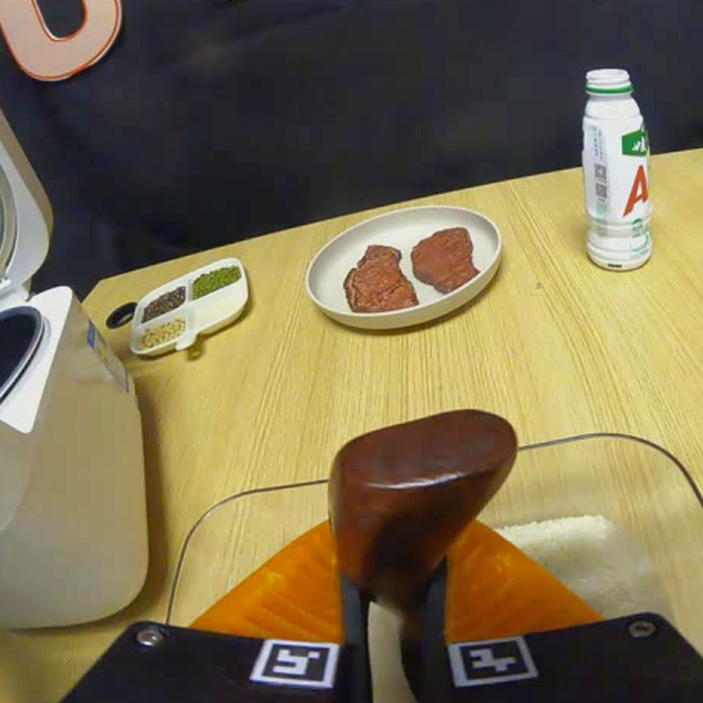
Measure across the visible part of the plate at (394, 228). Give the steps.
True size ≈ 21.0 cm
Opposite edges: (306, 292), (501, 243)
Size in pixels = √((501 - 306)² + (292 - 243)²) = 201 px
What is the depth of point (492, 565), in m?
0.10
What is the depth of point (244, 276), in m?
0.60
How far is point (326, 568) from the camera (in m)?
0.10
